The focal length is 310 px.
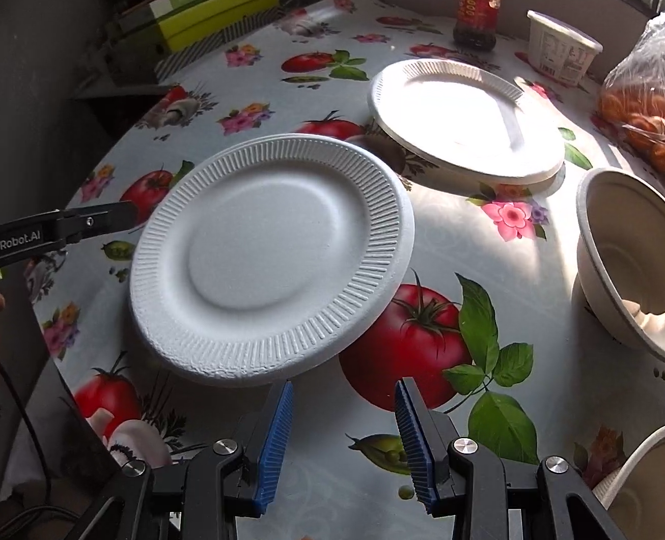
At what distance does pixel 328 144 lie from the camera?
0.208 m

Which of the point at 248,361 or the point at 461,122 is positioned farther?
the point at 461,122

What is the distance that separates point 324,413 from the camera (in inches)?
5.40

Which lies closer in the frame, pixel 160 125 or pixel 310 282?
pixel 310 282

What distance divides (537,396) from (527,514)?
0.091 meters

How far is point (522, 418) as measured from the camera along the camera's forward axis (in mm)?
123

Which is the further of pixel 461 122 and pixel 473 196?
pixel 461 122

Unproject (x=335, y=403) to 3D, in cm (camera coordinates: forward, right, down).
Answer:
(13.9, 0.1, 6.3)

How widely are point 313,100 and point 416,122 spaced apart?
4.11 inches

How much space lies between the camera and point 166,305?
0.549 feet

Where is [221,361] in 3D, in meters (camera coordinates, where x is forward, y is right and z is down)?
(0.136, -0.052, 0.042)

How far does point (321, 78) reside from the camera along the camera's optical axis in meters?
0.298

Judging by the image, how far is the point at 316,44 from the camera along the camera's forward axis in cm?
36.5

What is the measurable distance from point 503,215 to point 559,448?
5.79 inches

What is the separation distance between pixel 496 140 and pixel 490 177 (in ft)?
0.212

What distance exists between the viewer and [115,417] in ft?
0.464

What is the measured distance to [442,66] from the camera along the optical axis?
0.848ft
